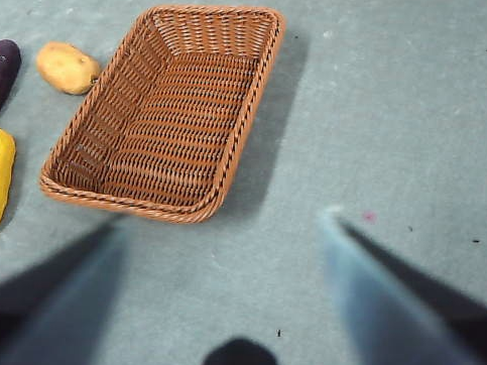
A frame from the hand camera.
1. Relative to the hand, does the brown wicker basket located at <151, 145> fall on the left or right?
left
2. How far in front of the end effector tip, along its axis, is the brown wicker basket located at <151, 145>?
13.9 in
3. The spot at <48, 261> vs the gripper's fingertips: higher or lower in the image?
lower
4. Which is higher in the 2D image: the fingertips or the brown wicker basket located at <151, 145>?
the brown wicker basket located at <151, 145>
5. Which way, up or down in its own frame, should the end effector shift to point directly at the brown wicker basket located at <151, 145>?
down
